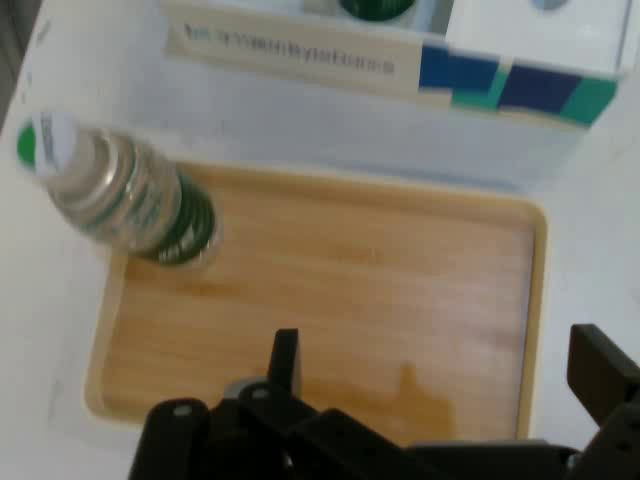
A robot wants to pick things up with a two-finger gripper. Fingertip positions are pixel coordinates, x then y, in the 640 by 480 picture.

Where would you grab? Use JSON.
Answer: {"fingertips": [[69, 244], [115, 90]]}

